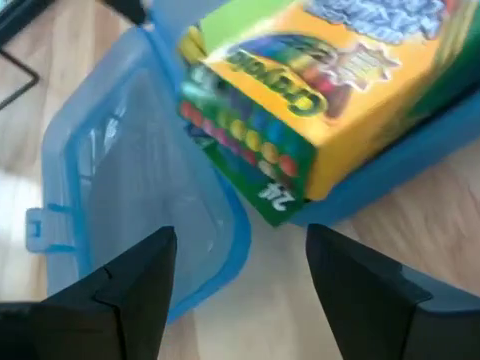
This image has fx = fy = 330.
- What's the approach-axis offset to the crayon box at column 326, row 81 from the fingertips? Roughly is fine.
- 1 centimeter.
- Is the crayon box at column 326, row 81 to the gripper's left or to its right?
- Right.
